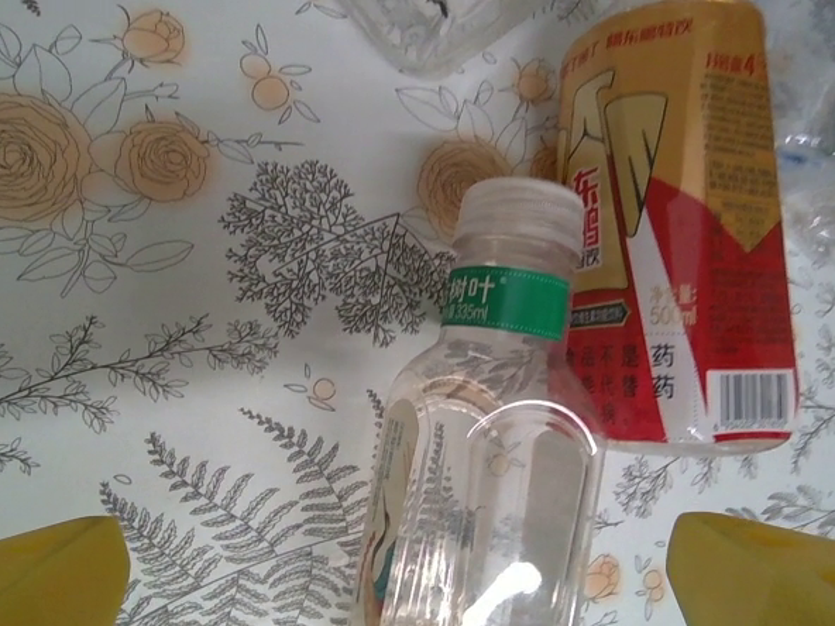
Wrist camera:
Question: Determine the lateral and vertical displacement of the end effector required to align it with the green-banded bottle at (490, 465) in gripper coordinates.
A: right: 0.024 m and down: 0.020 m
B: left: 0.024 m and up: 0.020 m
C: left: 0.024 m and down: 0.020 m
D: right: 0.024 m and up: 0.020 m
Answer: A: right: 0.024 m and down: 0.020 m

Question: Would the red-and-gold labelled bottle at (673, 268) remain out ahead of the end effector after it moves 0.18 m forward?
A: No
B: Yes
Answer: A: No

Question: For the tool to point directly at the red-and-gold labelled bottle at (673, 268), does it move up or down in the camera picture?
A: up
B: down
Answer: A: up

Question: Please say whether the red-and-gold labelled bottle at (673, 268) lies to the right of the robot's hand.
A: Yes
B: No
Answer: A: Yes

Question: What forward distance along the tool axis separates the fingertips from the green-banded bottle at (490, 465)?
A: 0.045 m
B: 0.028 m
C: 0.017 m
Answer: A: 0.045 m

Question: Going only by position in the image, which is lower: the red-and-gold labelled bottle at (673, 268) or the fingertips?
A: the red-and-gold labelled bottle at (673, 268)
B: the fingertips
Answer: B: the fingertips

